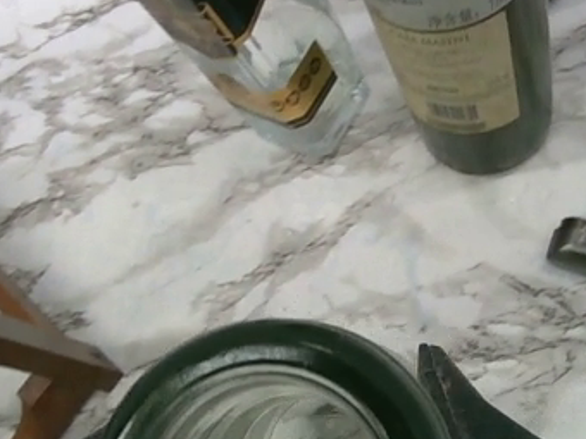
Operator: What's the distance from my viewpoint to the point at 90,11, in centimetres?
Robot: 55 cm
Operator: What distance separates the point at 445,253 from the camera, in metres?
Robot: 0.36 m
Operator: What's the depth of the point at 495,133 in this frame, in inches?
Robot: 13 in
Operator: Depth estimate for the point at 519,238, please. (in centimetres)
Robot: 35 cm
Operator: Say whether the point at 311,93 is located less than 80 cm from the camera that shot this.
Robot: yes
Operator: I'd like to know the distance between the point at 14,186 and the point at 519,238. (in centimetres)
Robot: 36 cm
